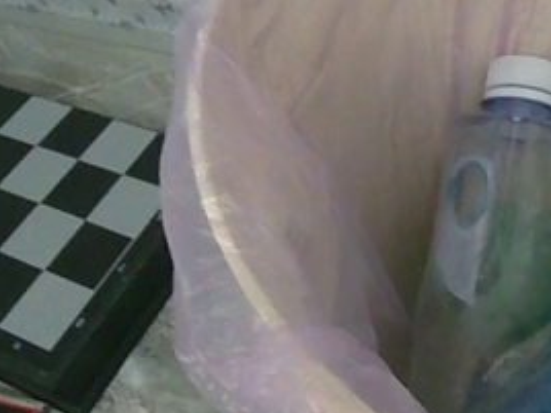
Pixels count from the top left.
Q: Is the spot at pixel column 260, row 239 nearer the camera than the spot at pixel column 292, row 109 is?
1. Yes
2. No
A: 1. Yes
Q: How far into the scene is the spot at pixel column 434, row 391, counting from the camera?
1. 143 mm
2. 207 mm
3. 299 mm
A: 3. 299 mm
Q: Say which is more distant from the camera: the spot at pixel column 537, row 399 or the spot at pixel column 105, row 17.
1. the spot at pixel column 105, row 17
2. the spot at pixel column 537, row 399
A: 1. the spot at pixel column 105, row 17
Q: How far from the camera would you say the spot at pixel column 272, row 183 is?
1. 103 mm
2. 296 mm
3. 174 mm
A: 3. 174 mm
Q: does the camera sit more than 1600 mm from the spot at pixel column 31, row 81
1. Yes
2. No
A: 2. No
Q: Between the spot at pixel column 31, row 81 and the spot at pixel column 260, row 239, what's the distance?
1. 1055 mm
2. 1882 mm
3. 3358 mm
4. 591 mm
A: 4. 591 mm
